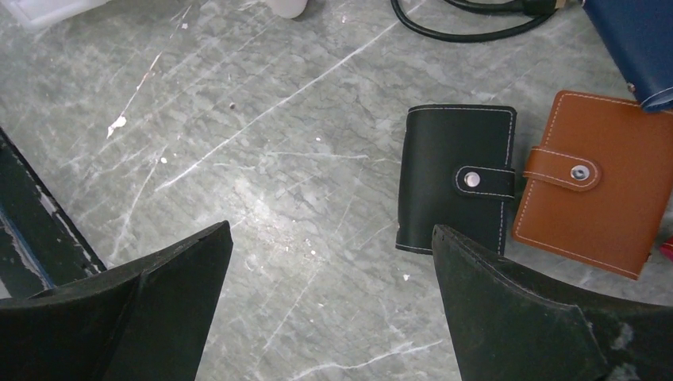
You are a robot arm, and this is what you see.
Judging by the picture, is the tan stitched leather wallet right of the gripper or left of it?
right

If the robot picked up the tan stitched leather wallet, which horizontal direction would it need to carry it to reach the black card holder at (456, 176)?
left

